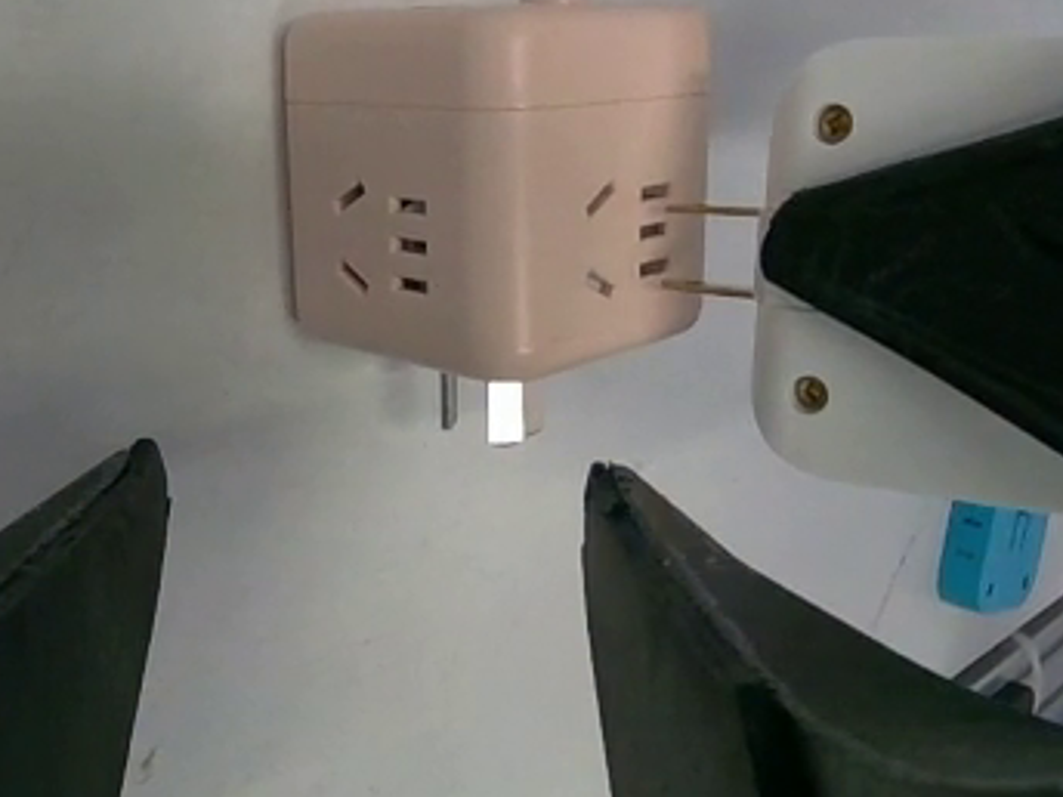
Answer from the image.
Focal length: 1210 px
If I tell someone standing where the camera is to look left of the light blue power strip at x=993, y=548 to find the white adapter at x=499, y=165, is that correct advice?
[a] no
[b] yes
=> b
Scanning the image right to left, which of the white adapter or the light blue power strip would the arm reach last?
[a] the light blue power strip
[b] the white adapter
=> b
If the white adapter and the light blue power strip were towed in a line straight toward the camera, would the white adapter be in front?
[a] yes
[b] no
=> a
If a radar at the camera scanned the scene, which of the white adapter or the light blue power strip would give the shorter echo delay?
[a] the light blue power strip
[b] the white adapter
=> b
